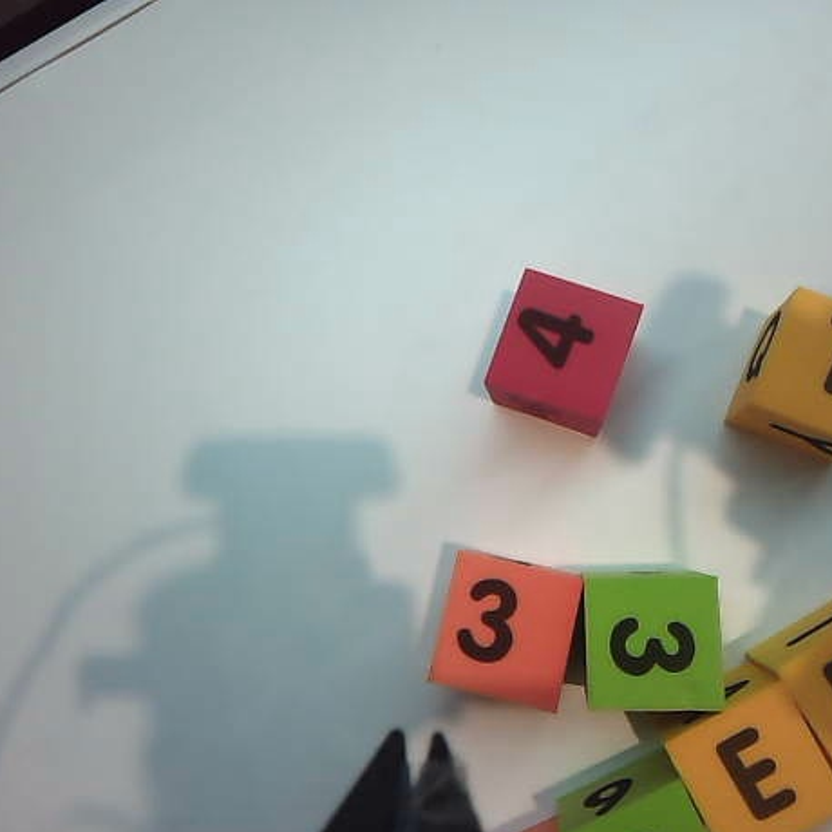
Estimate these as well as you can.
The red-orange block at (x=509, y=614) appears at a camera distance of 31.6 cm.
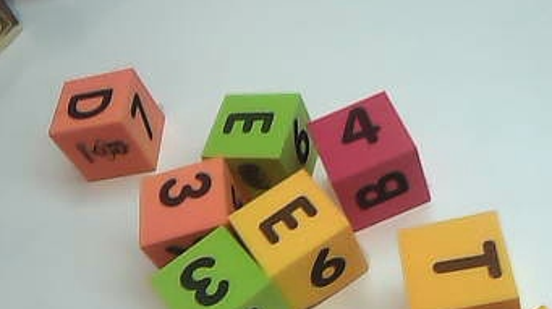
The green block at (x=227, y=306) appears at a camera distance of 36.6 cm.
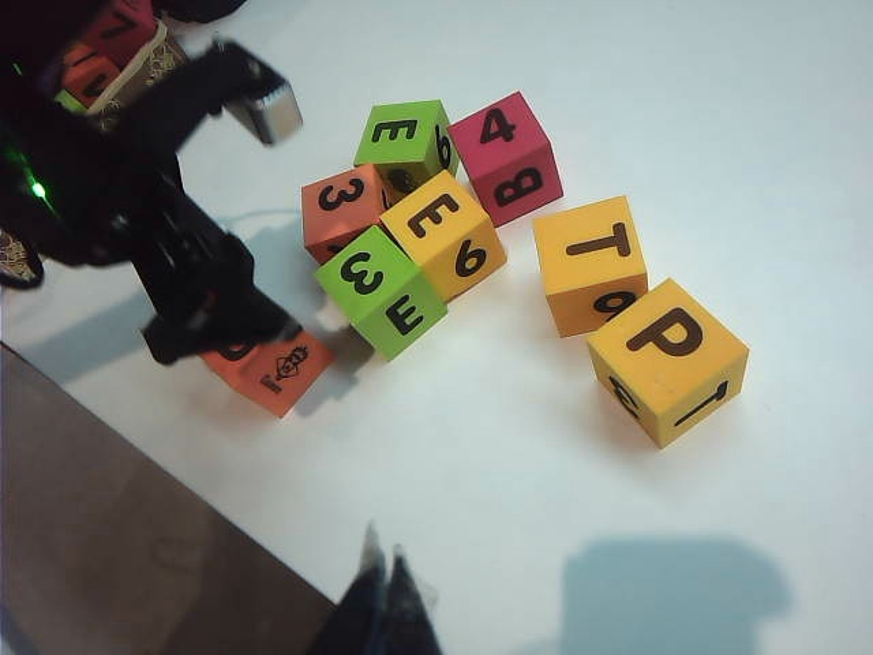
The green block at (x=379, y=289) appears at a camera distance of 35.1 cm.
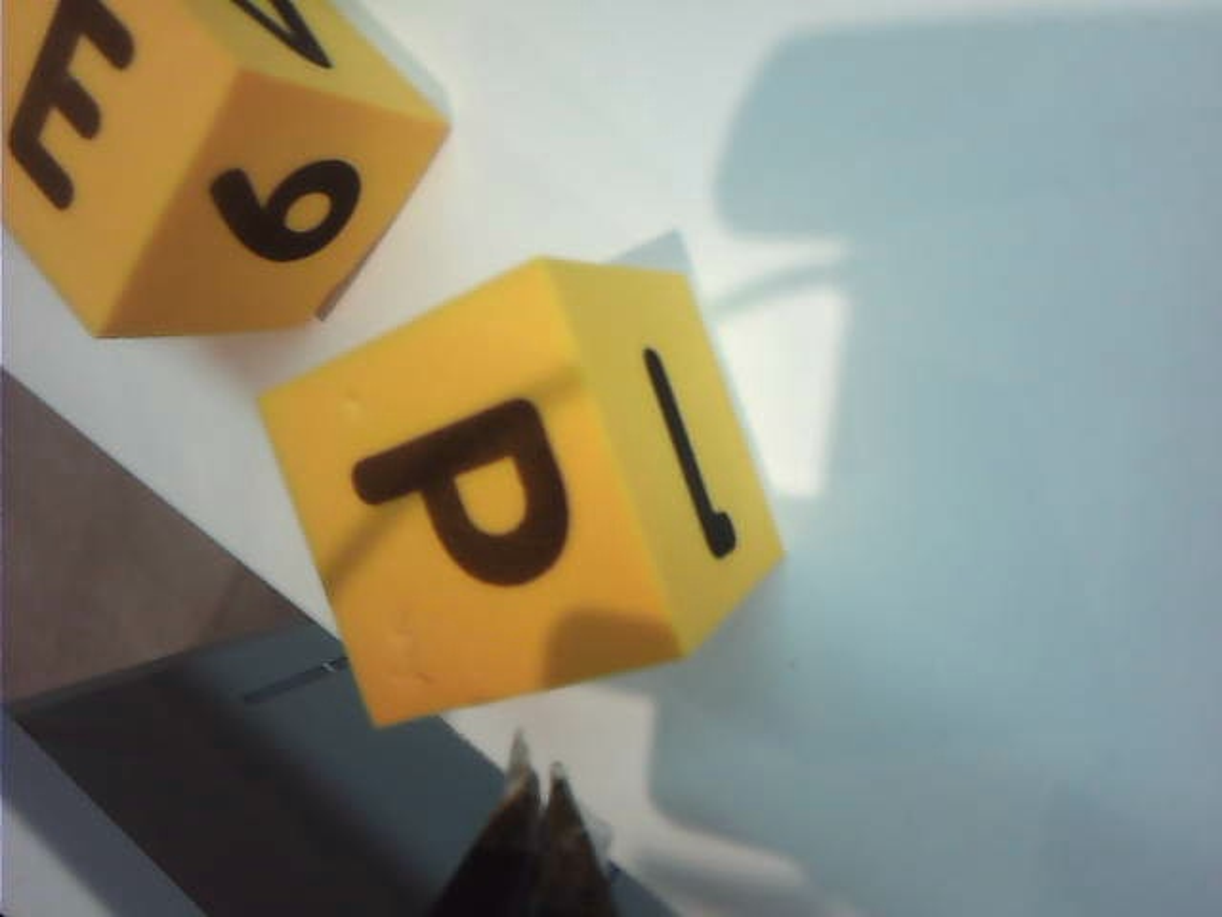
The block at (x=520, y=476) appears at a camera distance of 10.7 cm.
